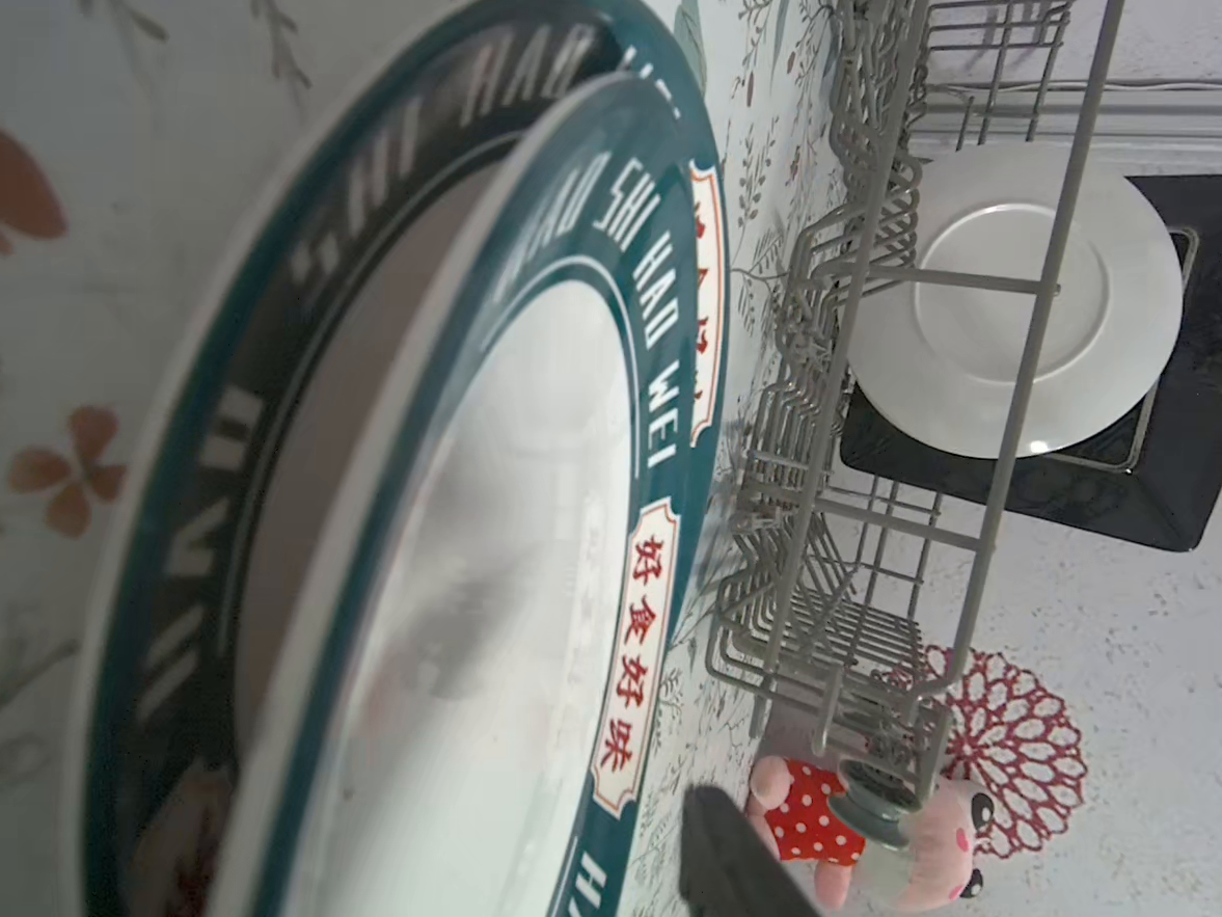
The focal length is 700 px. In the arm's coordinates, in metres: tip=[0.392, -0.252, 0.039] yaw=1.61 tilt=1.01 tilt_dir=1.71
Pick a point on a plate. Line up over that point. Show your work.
Plate: at (939, 342)
Where the gripper would land: (371, 725)
Error right in the image ≈ 0.411 m
Error up in the image ≈ -0.031 m (measured parallel to the ground, though from here the point appears above the landing spot)
Image right, in the arm's axes = (cos(yaw), sin(yaw)) = (cos(1.61), sin(1.61)) = (-0.039, 0.999)
Image up, in the arm's axes = (-sin(yaw), cos(yaw)) = (-0.999, -0.039)
Move = error right × image right + error up × image up = 0.411 × (-0.039, 0.999) + (-0.031) × (-0.999, -0.039) = (0.015, 0.412) m
New position = tip + move = (0.392, -0.252) + (0.015, 0.412) = (0.407, 0.160) m
Distance to move = √(0.015² + 0.412²) = 0.412 m
Already lined up (within 0.02 m)? 0.412 ≥ 0.02, so no
